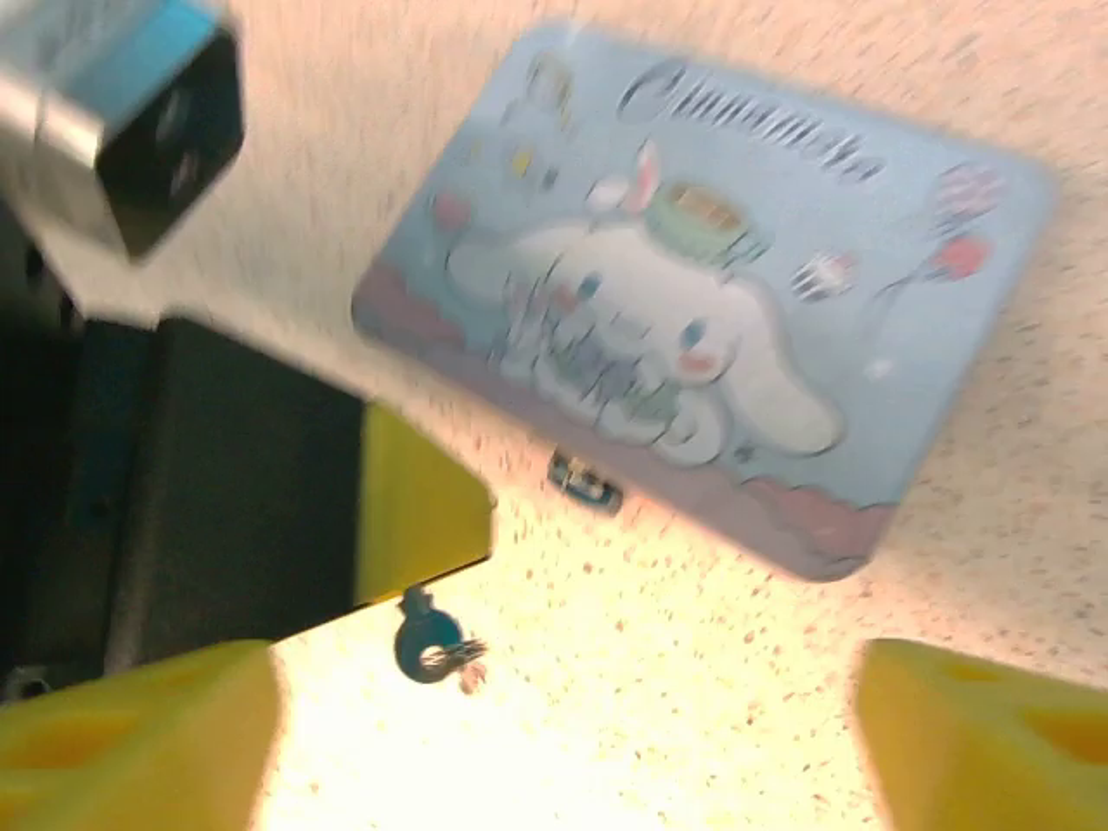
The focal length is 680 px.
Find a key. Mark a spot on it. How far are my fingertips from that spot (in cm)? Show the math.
Where the fingertips would meet: at (566, 674), depth ≈ 9.3 cm
Key: at (431, 644), depth ≈ 13.5 cm
Forward = object depth - fingertip depth = 13.5 - 9.3 = 4.2 cm
Right of the fingertips ≈ -2.6 cm
Down from the fingertips ≈ 1.0 cm
Total distance = √(forward² + right² + down²) = √(4.2² + (-2.6)² + 1.0²) = 5.0 cm
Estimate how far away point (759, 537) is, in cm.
17.5
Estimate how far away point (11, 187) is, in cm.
12.9
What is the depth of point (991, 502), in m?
0.230
